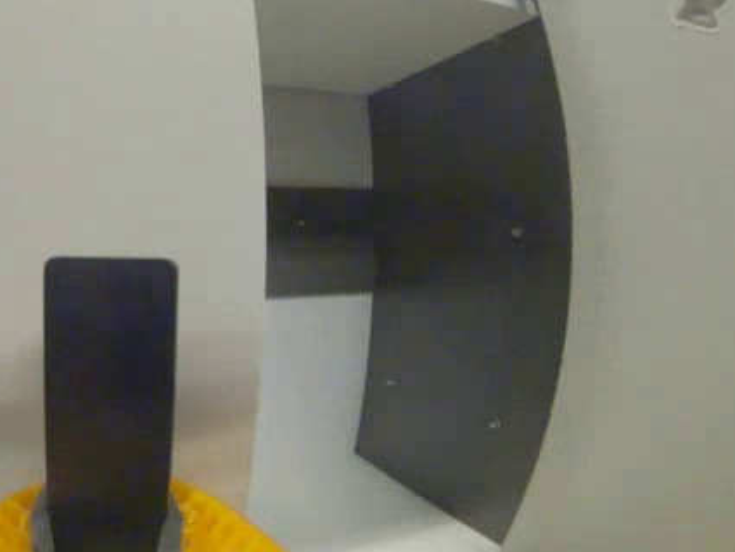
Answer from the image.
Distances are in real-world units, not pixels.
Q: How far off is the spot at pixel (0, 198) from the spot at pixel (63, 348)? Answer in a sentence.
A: Taking depth into account, the spot at pixel (63, 348) and the spot at pixel (0, 198) are 6.8 cm apart.
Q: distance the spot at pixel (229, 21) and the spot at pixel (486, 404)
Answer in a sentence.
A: The segment joining the spot at pixel (229, 21) and the spot at pixel (486, 404) has a length of 37.6 cm.
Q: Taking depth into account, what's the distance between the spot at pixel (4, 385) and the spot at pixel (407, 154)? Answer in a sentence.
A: distance from the spot at pixel (4, 385) to the spot at pixel (407, 154) is roughly 44.7 cm
